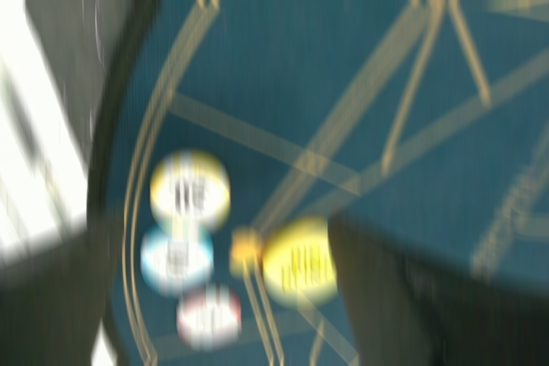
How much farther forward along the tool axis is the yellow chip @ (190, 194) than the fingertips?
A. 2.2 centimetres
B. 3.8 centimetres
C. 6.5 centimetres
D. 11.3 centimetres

A. 2.2 centimetres

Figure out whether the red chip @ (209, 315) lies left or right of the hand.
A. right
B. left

B. left

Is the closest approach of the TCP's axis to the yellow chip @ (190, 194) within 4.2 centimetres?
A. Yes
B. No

A. Yes

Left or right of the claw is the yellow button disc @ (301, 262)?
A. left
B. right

B. right

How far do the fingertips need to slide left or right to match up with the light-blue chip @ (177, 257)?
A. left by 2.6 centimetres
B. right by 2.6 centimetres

A. left by 2.6 centimetres

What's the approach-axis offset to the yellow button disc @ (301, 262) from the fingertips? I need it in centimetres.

0.7 centimetres

